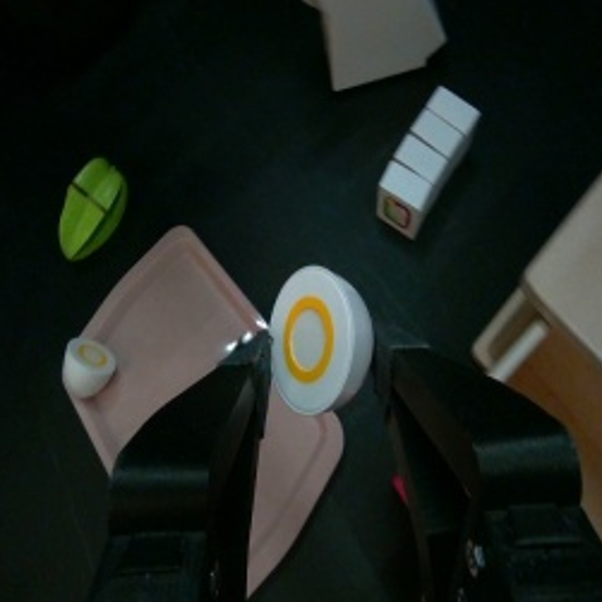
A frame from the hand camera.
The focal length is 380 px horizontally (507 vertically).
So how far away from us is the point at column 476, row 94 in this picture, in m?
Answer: 0.350 m
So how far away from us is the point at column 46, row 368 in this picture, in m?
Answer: 0.330 m
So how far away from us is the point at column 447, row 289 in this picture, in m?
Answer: 0.298 m
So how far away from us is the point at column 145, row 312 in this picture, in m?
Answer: 0.331 m
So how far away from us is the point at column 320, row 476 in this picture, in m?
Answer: 0.270 m
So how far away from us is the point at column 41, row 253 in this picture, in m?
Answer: 0.371 m
